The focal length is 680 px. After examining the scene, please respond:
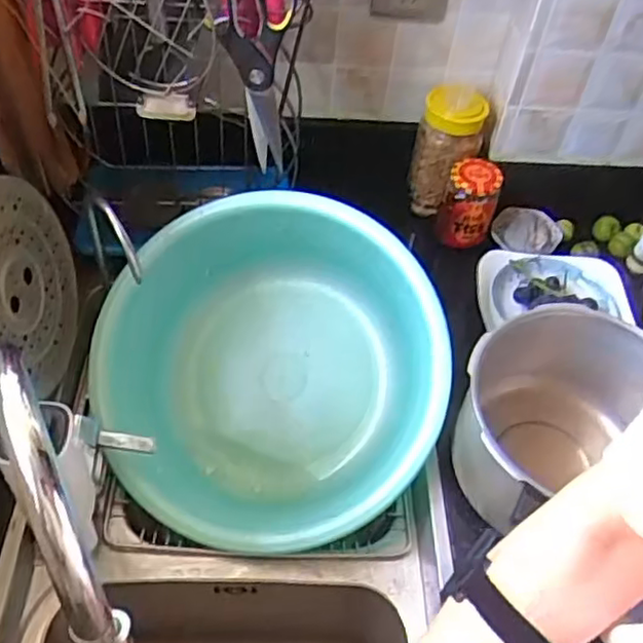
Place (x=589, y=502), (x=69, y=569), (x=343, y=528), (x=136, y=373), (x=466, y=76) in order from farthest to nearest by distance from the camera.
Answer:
(x=466, y=76) → (x=136, y=373) → (x=343, y=528) → (x=589, y=502) → (x=69, y=569)

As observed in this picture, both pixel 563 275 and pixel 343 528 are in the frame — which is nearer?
pixel 343 528

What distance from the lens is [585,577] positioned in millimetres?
415

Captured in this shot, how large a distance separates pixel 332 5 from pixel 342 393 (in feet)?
1.53

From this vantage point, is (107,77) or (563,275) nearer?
(107,77)

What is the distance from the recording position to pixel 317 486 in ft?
2.58

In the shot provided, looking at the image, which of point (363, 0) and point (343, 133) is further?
point (343, 133)

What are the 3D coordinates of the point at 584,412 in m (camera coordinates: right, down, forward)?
(0.284, 0.098, 0.737)

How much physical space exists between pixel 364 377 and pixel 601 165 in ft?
1.44

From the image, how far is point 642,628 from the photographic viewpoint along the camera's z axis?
0.41 meters

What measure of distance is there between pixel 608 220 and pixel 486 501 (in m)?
0.49

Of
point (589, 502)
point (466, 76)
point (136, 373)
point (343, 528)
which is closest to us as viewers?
point (589, 502)

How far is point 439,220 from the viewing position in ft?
3.14

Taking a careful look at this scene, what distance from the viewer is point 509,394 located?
75.8 centimetres

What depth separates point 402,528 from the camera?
2.371ft

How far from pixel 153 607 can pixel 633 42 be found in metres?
0.84

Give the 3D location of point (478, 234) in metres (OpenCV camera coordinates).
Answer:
(0.209, -0.116, 0.911)

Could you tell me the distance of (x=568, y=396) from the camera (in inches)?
29.27

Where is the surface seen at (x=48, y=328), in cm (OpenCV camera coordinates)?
(-29.4, 0.7, 73.6)

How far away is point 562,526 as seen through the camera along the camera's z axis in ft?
1.40

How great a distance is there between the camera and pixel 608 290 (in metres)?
0.85

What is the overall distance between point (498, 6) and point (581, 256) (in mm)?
331

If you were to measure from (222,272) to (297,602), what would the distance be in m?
0.40
